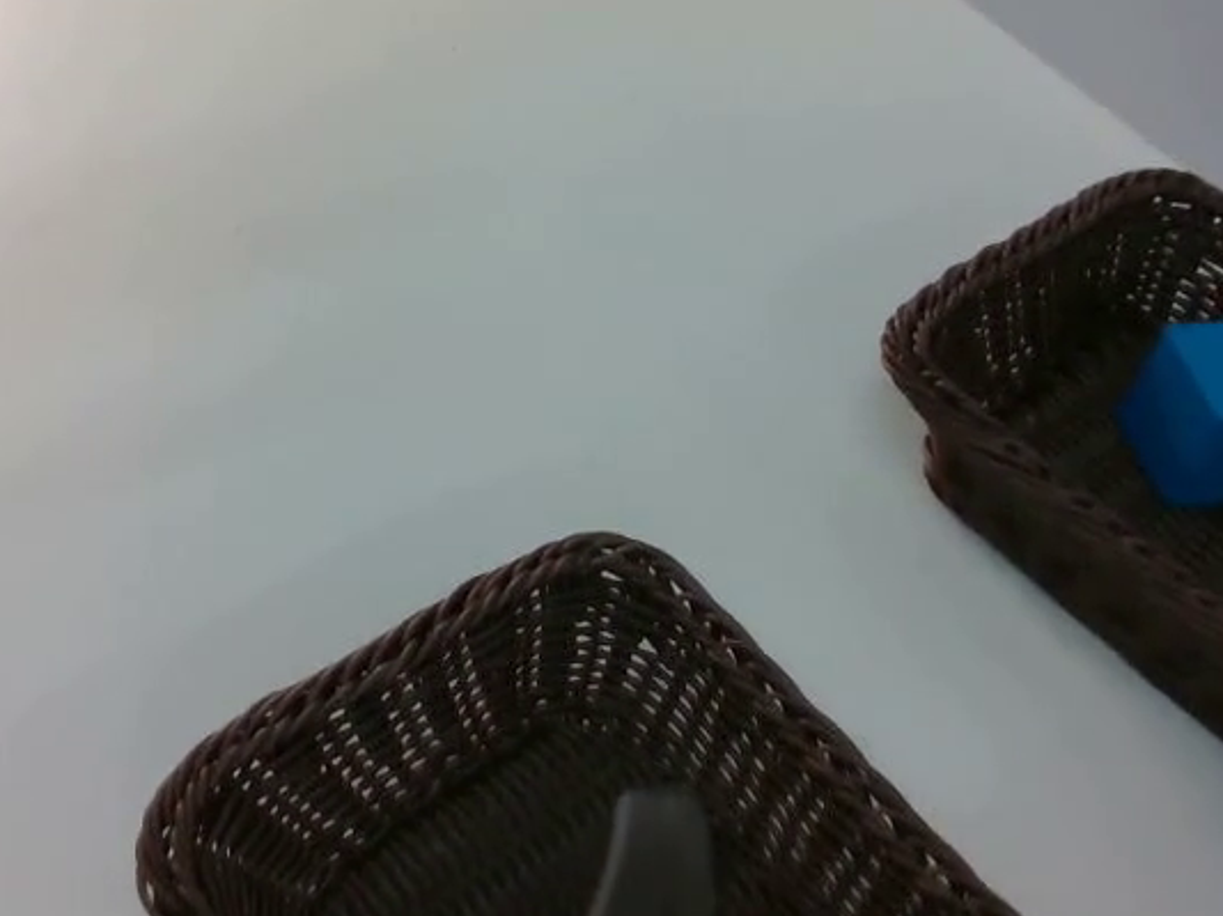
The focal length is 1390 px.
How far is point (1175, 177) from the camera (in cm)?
58.4
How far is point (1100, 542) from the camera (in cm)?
46.9
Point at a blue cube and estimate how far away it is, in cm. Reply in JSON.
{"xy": [1198, 412], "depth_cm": 51.5}
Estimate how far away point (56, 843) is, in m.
0.453
